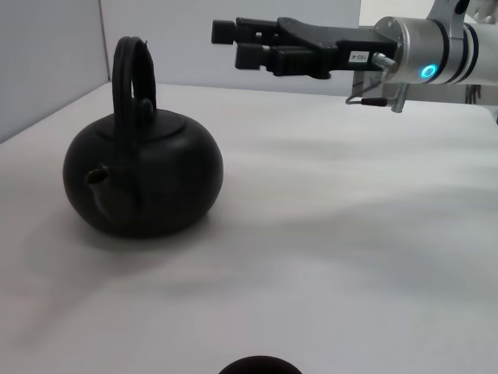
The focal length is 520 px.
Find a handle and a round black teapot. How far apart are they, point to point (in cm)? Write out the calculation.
Handle: at (133, 63), depth ≈ 40.5 cm
Round black teapot: at (142, 168), depth ≈ 39.8 cm
Difference across the image ≈ 8.1 cm
Depth difference = 40.5 - 39.8 = 0.7 cm
Total distance = √(difference across the image² + depth difference²) = √(8.1² + 0.7²) = 8.1 cm
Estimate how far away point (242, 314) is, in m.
0.366
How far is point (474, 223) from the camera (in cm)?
47.8
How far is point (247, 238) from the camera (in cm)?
45.2
